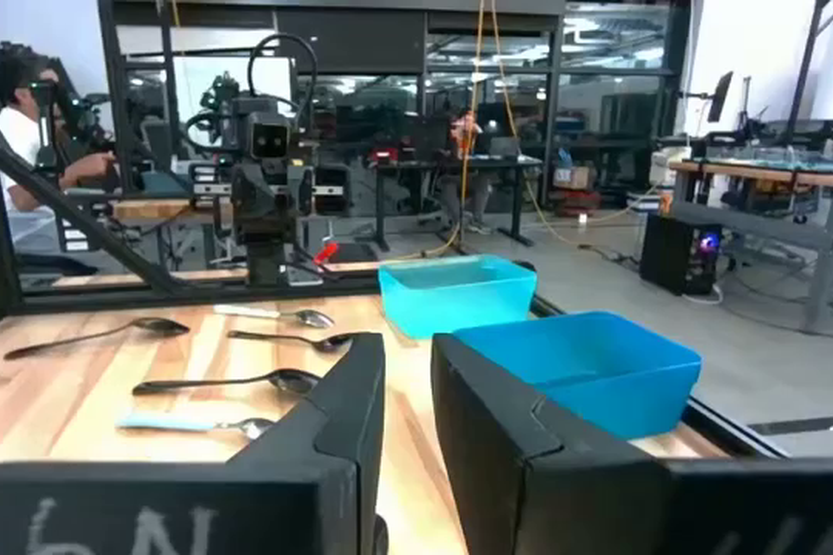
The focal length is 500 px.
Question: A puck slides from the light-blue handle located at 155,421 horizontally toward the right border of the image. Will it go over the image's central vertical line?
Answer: yes

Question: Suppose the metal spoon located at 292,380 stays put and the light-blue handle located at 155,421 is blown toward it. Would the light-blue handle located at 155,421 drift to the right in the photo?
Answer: yes

